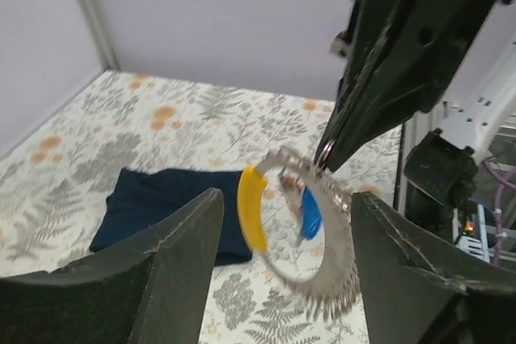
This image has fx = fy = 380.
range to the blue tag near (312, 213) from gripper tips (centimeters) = 8
